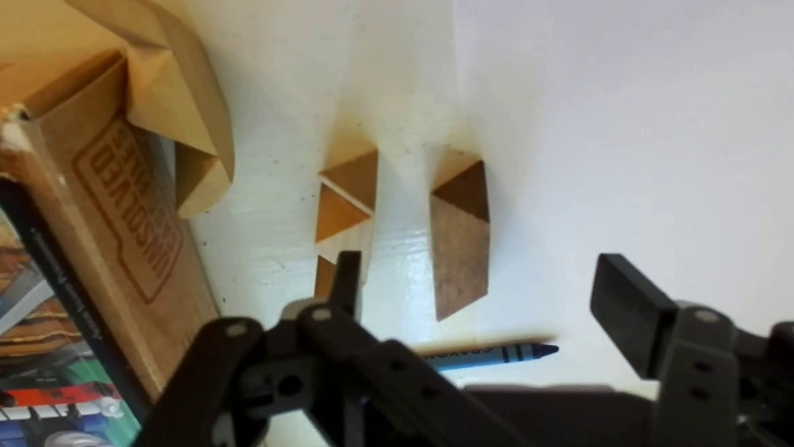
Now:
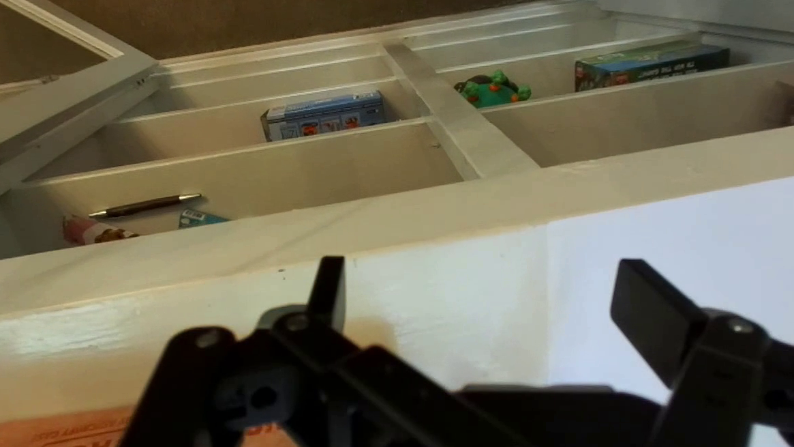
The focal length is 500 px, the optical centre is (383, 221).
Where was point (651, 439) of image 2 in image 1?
on the gripper
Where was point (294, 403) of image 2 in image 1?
on the gripper
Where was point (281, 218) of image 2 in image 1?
out of view
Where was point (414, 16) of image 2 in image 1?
out of view
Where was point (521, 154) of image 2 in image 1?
out of view
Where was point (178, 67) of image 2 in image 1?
out of view
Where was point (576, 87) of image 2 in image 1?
out of view
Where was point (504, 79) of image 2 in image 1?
out of view
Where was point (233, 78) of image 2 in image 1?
out of view
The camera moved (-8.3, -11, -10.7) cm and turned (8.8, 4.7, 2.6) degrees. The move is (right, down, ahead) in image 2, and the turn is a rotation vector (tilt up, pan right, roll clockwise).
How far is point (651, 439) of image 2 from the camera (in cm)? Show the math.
Same point in image 1: it moves with the camera, so can't triangulate
Depth by eye ≈ 7.3 cm
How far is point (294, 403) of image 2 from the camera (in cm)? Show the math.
Same point in image 1: it moves with the camera, so can't triangulate
Depth by eye ≈ 11.7 cm
